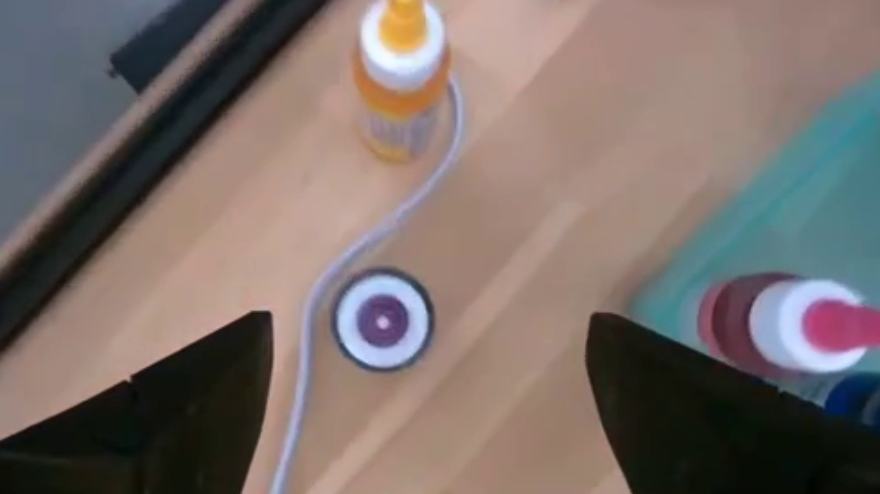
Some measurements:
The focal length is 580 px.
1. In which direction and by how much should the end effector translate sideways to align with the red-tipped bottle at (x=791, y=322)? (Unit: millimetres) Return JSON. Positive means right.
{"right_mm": 113}
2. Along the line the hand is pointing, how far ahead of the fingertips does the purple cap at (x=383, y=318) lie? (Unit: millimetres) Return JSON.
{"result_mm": 56}
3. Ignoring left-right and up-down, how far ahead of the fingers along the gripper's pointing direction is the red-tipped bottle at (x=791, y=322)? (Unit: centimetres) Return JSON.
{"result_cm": 5.5}
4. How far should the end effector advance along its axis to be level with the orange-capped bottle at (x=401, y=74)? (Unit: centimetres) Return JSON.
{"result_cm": 9.5}
